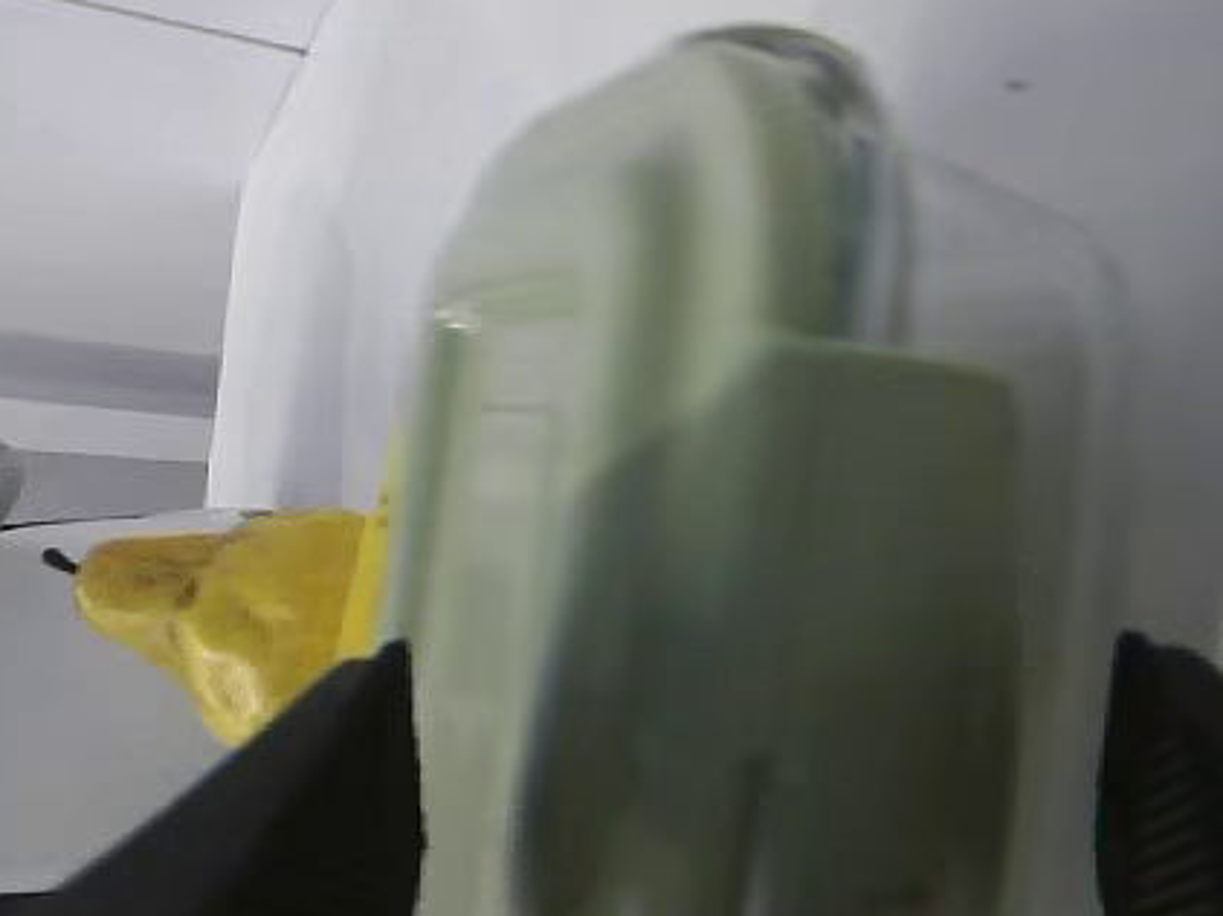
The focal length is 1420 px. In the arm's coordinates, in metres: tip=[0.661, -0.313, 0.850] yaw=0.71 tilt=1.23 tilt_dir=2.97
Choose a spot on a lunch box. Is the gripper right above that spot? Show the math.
Lunch box: pixel (760, 508)
Where the gripper would land: (752, 725)
Error right in the image: about 0.012 m
Error up in the image: about 0.014 m
Image right, in the arm's axes = (cos(yaw), sin(yaw)) = (cos(0.71), sin(0.71)) = (0.758, 0.652)
Image up, in the arm's axes = (-sin(yaw), cos(yaw)) = (-0.652, 0.758)
Move = error right * image right + error up * image up = 0.012 * (0.758, 0.652) + 0.014 * (-0.652, 0.758) = (0.000, 0.018) m
Target = tip + move = (0.661, -0.313) + (0.000, 0.018) = (0.661, -0.295) m
Length of the move = sqrt(0.000^2 + 0.018^2) = 0.018 m
Lined up (within 0.02 m)? 0.018 < 0.02, so yes
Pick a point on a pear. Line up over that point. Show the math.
Pear: pixel (224, 595)
Where the gripper would land: (752, 725)
Error right in the image: about -0.276 m
Error up in the image: about 0.080 m
Image right, in the arm's axes = (cos(yaw), sin(yaw)) = (cos(0.71), sin(0.71)) = (0.758, 0.652)
Image up, in the arm's axes = (-sin(yaw), cos(yaw)) = (-0.652, 0.758)
Move = error right * image right + error up * image up = -0.276 * (0.758, 0.652) + 0.080 * (-0.652, 0.758) = (-0.261, -0.119) m
Target = tip + move = (0.661, -0.313) + (-0.261, -0.119) = (0.400, -0.432) m
Length of the move = sqrt((-0.261)^2 + (-0.119)^2) = 0.287 m
Already lined up (within 0.02 m)? 0.287 >= 0.02, so no
